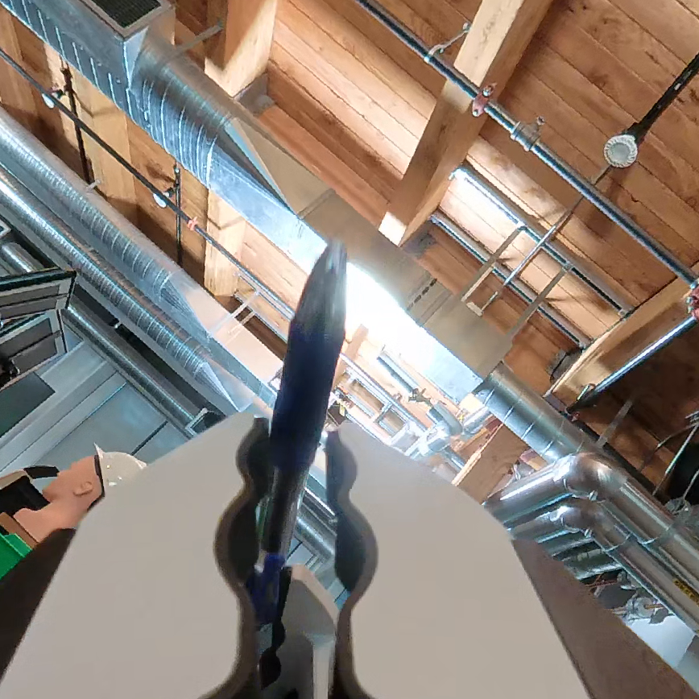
- camera to the spot at pixel (148, 77) distance pls
Give it in m. Tell me briefly.
- About 3.28 metres from the camera.
- camera to the spot at pixel (196, 16) distance pls
Give it in m. Tell me briefly.
- About 4.11 metres from the camera.
- camera to the blue pen @ (304, 390) distance pls
Give it in m. Tell me briefly.
- About 0.13 metres from the camera.
